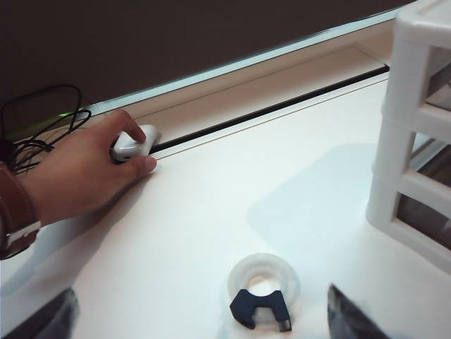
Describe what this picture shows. A hand reaches in from the left to hold a small white object on a white tabletop, with a roll of clear tape on a dark dispenser nearby and a white plastic drawer unit or rack at the right.
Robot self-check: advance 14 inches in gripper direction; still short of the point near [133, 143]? No
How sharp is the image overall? Slightly soft and grainy
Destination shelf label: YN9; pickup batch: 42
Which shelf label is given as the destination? The destination shelf label is YN9.
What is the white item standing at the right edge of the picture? A white plastic drawer unit or rack
